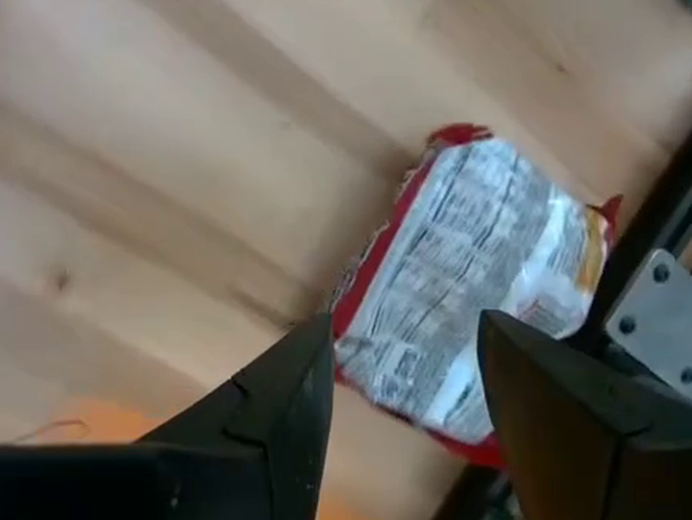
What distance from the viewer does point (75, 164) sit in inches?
7.75

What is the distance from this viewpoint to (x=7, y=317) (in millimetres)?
201

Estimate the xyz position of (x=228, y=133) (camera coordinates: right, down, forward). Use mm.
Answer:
(-47, -51, 208)

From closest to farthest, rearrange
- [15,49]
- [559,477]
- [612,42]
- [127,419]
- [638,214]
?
[559,477]
[15,49]
[127,419]
[612,42]
[638,214]

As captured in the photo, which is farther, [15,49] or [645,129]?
[645,129]

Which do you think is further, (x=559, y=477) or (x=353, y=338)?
(x=353, y=338)

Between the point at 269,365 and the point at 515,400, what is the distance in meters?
0.045

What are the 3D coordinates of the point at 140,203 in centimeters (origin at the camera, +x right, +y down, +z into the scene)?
(-8.1, -2.2, 20.5)

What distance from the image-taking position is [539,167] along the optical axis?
0.807 ft

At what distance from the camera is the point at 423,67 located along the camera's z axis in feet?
0.729

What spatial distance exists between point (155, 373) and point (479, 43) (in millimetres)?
200

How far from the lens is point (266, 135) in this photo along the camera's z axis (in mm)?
212

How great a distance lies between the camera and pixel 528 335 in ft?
0.305

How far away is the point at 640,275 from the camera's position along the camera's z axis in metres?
0.244

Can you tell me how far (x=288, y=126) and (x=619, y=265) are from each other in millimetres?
178

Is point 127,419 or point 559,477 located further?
point 127,419

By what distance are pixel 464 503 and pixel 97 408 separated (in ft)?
0.585

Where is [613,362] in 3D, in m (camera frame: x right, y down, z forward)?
(0.126, 0.048, 0.236)

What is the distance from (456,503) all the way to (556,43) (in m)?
0.232

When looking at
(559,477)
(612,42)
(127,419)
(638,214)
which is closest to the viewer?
(559,477)

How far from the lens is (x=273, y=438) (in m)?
0.062

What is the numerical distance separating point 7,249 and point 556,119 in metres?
0.242

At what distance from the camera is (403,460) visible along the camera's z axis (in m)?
0.259
